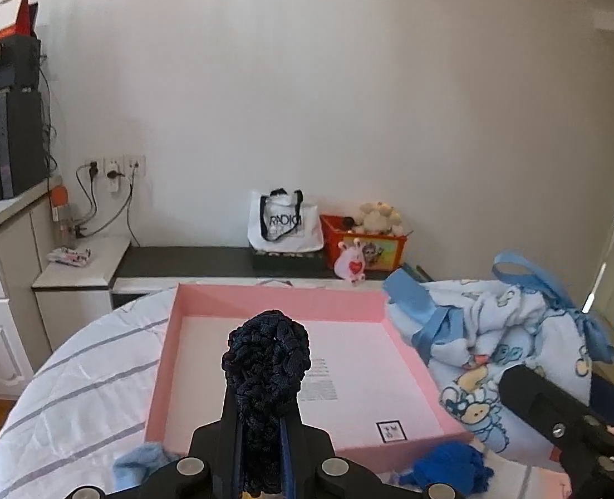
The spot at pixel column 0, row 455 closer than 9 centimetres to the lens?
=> No
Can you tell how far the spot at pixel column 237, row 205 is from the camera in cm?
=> 140.1 centimetres
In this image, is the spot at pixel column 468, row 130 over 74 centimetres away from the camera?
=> Yes
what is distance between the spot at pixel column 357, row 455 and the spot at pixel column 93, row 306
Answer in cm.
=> 111.1 centimetres
